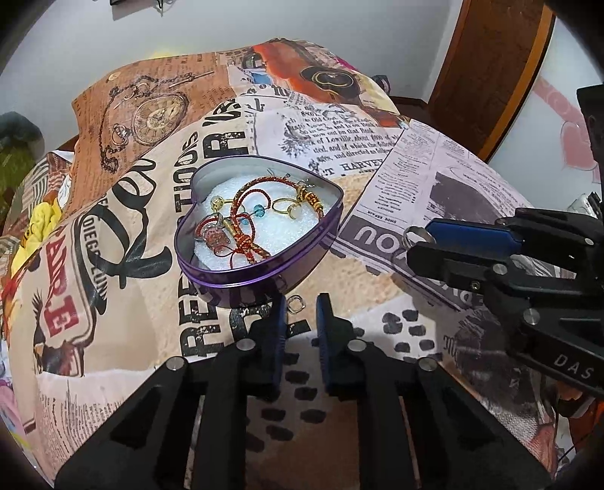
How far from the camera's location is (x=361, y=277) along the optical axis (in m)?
0.136

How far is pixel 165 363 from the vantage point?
0.207ft

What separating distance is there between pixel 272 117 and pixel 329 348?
0.729 feet

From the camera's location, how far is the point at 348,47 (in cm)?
109.3

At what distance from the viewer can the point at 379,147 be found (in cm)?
22.2

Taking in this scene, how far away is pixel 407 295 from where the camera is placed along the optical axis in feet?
0.418

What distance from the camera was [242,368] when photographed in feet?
0.227

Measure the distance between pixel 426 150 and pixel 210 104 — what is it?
1.123 feet

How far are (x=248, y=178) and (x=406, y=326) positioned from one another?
137mm

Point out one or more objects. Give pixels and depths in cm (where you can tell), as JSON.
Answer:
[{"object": "red cord bracelet", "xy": [246, 218]}, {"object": "wooden door", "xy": [487, 64]}, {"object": "small silver ring", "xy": [295, 303]}, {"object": "purple heart-shaped tin", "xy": [264, 270], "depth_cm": 10.5}]

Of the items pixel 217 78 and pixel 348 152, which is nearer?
pixel 348 152

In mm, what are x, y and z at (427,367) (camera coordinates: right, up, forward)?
(42, -42, 62)

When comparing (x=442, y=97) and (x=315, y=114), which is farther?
(x=442, y=97)

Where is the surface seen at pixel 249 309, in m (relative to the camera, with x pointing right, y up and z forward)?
(-0.028, -0.035, 0.117)

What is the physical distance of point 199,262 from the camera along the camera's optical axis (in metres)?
0.107

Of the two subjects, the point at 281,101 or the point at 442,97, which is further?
the point at 442,97

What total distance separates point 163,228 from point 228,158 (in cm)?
7.1

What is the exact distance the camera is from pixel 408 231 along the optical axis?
121mm
